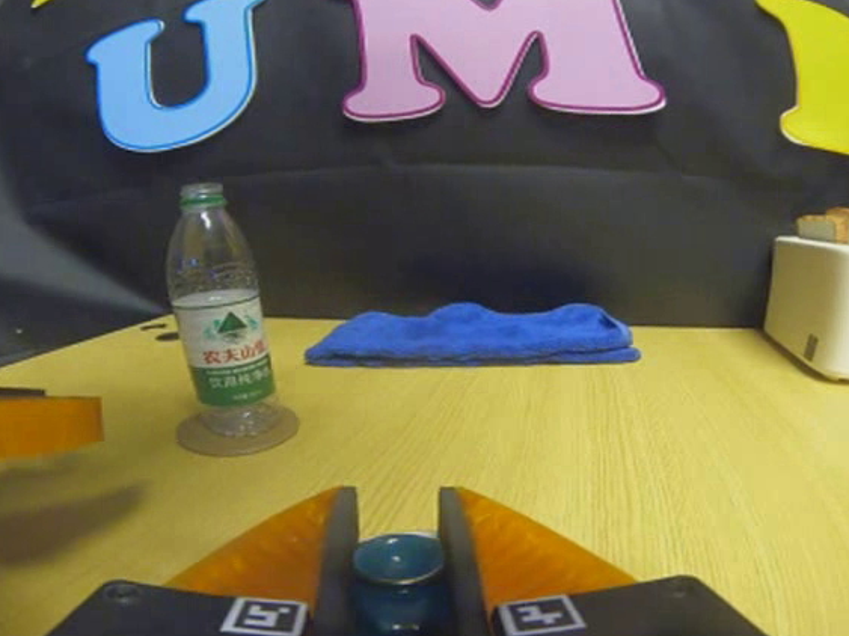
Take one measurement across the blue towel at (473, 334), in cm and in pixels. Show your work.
Real size ~ 35.8 cm
Edges: (331, 334), (629, 334)
Apparent size = 629 - 331 = 298 px
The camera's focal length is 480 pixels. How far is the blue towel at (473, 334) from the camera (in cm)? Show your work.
Distance = focal length * real size / apparent size = 480 * 35.8 / 298 = 57.7 cm
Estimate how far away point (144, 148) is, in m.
0.643
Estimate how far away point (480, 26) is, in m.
0.477
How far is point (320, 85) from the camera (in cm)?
55.5
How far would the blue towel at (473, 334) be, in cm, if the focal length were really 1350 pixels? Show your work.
Distance = focal length * real size / apparent size = 1350 * 35.8 / 298 = 162.2 cm
